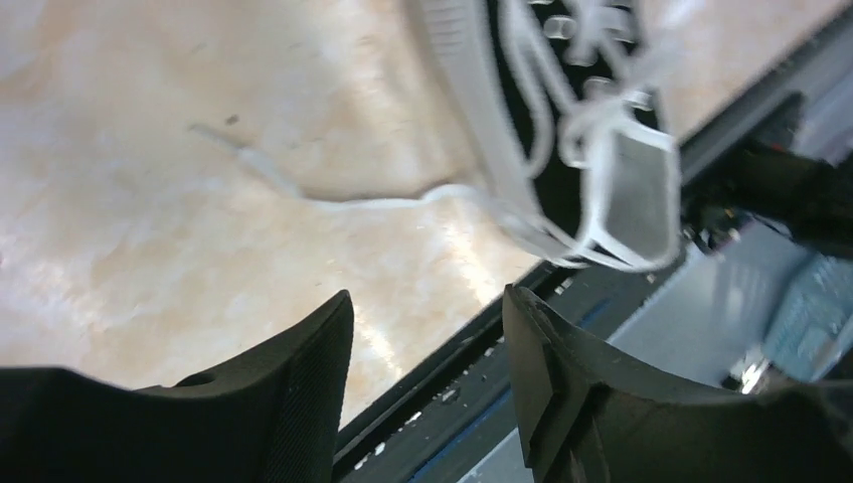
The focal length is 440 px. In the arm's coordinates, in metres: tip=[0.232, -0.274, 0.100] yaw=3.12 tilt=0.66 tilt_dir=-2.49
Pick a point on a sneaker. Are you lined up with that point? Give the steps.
Sneaker: pixel (546, 64)
Spot straight below the gripper: (338, 208)
Gap right in the image ≈ 0.078 m
Gap up in the image ≈ 0.069 m
Image right, in the arm's axes = (cos(yaw), sin(yaw)) = (cos(3.12), sin(3.12)) = (-1.000, 0.022)
Image up, in the arm's axes = (-sin(yaw), cos(yaw)) = (-0.022, -1.000)
Move = gap right × image right + gap up × image up = 0.078 × (-1.000, 0.022) + 0.069 × (-0.022, -1.000) = (-0.080, -0.067) m
Target = tip + move = (0.232, -0.274) + (-0.080, -0.067) = (0.152, -0.341) m
Length of the move = √((-0.080)² + (-0.067)²) = 0.104 m
Lined up (within 0.02 m)? 0.104 ≥ 0.02, so no
